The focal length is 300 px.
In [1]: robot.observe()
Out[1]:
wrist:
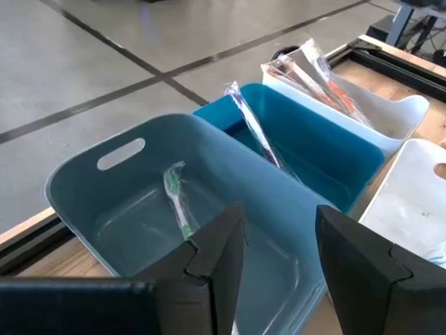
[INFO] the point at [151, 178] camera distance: 30.9 centimetres
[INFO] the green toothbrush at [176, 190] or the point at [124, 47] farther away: the point at [124, 47]
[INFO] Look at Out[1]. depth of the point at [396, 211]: 33.0 centimetres
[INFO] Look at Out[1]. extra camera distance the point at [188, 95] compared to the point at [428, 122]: 154.1 centimetres
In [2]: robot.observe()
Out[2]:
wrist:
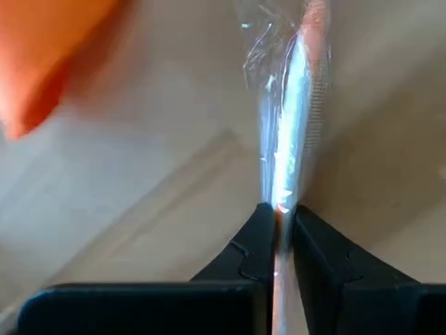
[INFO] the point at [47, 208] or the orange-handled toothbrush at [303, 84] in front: the orange-handled toothbrush at [303, 84]
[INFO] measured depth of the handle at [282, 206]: 9.8 centimetres
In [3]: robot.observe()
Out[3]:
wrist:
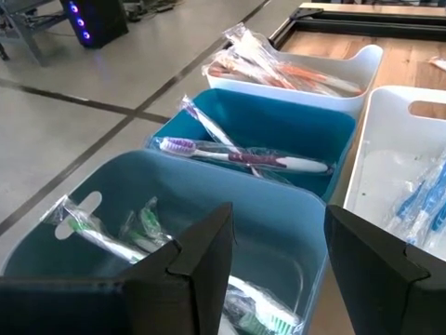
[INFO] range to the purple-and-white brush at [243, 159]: 30.2 centimetres
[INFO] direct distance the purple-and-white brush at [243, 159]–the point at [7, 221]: 173.9 centimetres
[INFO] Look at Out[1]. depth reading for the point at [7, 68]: 205.2 centimetres
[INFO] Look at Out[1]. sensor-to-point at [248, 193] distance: 28.6 centimetres
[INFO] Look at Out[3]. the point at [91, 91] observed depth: 252.7 centimetres
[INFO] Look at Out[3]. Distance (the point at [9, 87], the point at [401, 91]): 329.1 centimetres
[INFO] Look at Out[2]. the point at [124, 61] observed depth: 10.0 centimetres
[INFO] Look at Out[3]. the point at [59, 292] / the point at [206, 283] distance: 3.7 centimetres
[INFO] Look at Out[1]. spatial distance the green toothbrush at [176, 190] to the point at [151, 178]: 2.8 centimetres
